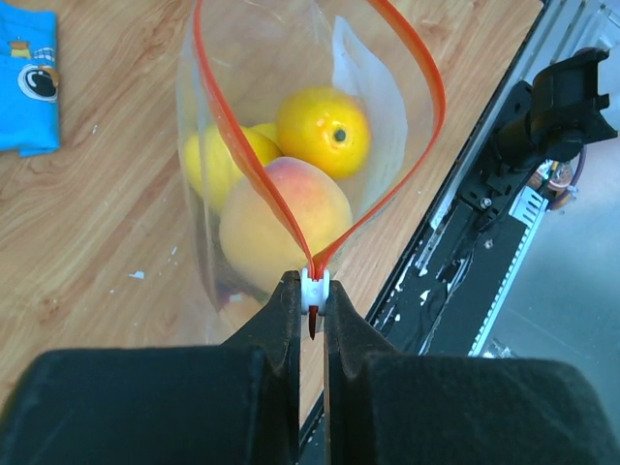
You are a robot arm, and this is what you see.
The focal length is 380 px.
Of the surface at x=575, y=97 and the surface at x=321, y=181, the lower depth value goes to the surface at x=321, y=181.
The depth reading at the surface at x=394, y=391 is 3.2 centimeters.
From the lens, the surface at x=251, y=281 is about 21.4 centimeters away.
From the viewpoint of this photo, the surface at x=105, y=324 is 36.8 centimeters away.
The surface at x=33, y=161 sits 37.5 centimeters from the camera.
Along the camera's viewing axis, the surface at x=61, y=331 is 35.9 centimeters out.
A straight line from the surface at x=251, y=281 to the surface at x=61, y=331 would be 26.2 centimeters long.
